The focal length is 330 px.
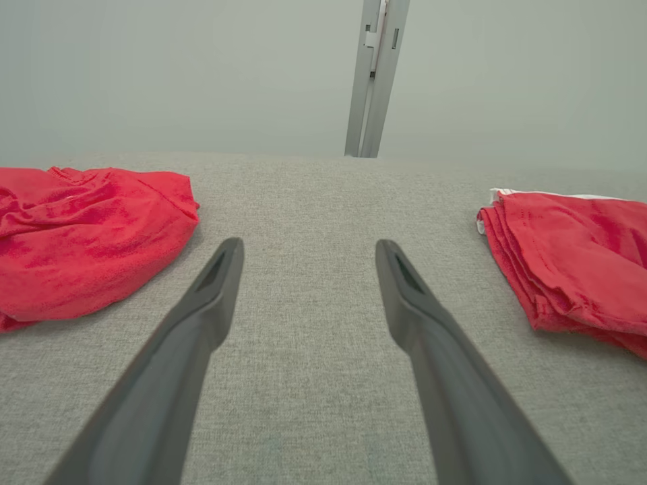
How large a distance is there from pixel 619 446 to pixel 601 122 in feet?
2.776

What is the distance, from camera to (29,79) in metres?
0.582

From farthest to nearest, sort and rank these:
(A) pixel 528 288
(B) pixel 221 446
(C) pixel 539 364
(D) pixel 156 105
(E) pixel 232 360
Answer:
(D) pixel 156 105 > (A) pixel 528 288 > (C) pixel 539 364 > (E) pixel 232 360 > (B) pixel 221 446

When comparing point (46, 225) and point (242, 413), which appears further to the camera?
point (46, 225)

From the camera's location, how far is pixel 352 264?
0.839ft

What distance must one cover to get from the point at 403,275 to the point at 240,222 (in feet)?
0.700

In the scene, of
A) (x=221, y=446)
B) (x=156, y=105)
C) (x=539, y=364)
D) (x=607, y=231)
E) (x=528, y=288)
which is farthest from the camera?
(x=156, y=105)

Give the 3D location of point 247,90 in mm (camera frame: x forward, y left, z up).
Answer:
(649, 155, 311)

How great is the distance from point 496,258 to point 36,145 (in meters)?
0.896

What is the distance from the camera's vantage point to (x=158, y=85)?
62.2 cm

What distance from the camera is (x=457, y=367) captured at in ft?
0.227

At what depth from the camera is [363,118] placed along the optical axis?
71.2 cm

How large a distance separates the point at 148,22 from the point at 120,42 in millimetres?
68

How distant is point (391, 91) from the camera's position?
67.6 cm

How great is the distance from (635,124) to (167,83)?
3.448ft

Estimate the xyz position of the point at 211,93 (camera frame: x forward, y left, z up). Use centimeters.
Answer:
(64.3, 22.9, 30.6)

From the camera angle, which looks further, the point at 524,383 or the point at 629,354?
the point at 629,354

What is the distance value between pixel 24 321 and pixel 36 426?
5.7 cm

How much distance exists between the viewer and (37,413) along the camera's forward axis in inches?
6.01

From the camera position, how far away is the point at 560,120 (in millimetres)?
749

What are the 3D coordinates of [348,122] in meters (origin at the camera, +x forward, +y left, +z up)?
(0.713, -0.053, 0.262)

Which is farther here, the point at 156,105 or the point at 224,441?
the point at 156,105

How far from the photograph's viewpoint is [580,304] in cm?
19.8
